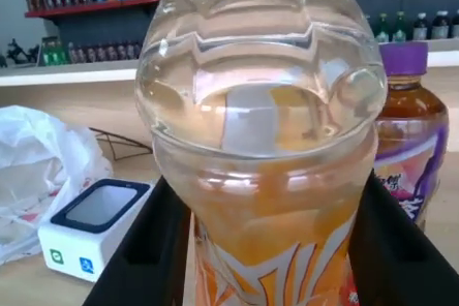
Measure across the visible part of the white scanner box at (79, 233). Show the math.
True span ≈ 12.4 cm
Endpoints: (57, 270), (114, 179)
Span in the image = √((114 - 57)² + (270 - 179)²) = 107 px
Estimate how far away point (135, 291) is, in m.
0.074
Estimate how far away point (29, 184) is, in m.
0.614
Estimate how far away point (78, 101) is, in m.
0.792
